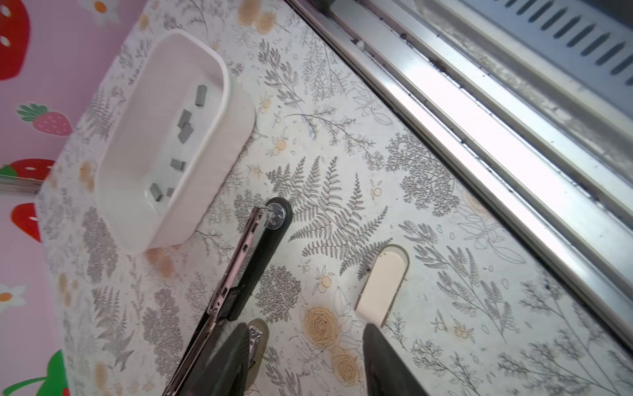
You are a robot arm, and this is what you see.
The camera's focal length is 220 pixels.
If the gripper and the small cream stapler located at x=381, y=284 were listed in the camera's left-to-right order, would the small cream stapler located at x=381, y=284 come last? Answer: yes
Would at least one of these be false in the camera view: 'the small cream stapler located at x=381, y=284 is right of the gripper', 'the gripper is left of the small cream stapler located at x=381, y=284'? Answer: no
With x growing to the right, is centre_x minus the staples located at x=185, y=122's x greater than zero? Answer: yes
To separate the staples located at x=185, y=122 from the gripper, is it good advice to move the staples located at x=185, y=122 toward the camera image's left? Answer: yes
